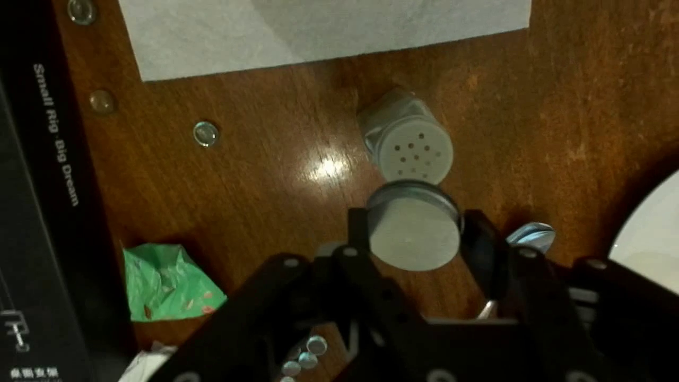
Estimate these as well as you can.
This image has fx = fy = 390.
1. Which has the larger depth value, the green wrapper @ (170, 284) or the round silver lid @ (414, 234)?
green wrapper
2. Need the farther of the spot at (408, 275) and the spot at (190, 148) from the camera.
spot at (408, 275)
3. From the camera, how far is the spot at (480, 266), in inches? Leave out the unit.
5.7
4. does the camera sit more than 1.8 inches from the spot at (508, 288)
Yes
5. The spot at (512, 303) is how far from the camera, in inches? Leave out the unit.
4.2
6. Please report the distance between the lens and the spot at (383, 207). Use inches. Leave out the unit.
6.4
